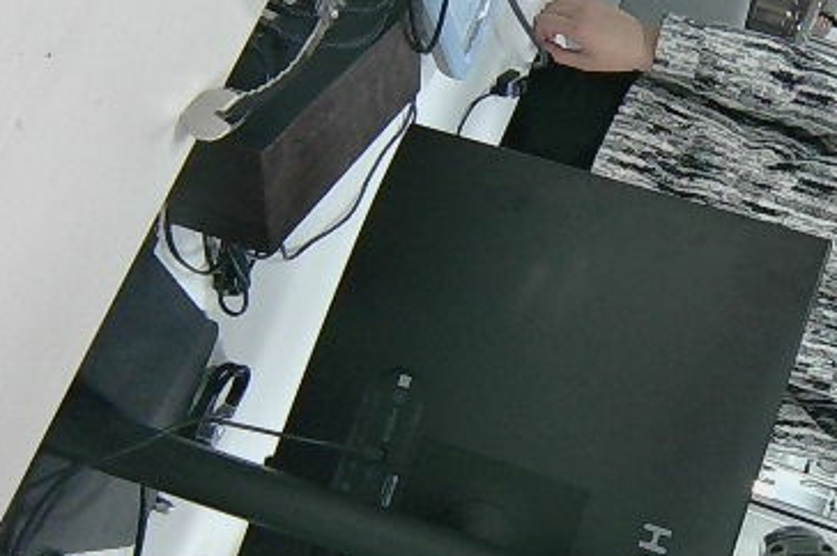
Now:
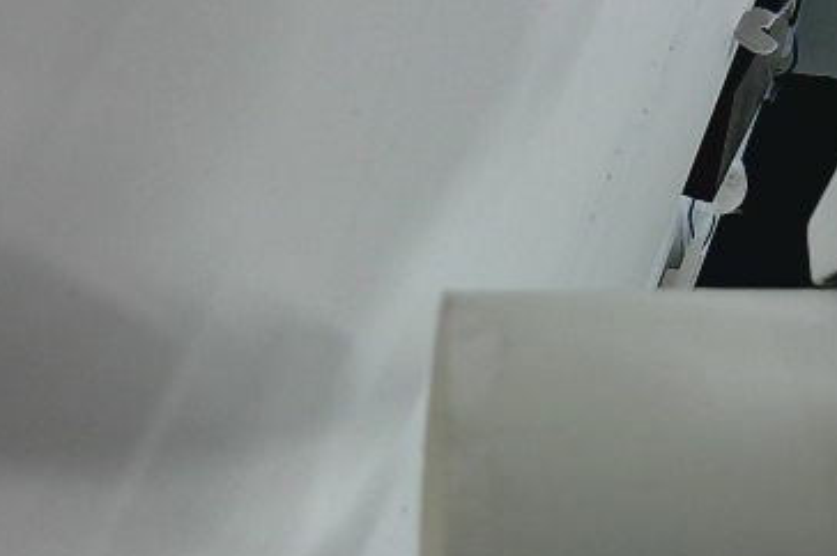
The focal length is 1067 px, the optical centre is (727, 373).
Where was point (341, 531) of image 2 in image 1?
out of view
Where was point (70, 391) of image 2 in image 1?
out of view
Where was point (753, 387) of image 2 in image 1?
out of view
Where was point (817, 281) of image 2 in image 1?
out of view
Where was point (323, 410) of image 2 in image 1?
out of view
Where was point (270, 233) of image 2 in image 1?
out of view
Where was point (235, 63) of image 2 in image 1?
out of view
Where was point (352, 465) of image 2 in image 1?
out of view
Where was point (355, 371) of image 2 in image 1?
out of view
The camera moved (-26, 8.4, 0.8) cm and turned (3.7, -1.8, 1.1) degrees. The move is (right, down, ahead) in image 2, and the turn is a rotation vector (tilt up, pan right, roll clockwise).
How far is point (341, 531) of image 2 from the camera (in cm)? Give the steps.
Same point in image 1: out of view, so can't triangulate
Estimated depth ≈ 25.1 cm
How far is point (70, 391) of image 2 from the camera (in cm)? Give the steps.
Same point in image 1: out of view, so can't triangulate
Estimated depth ≈ 14.6 cm
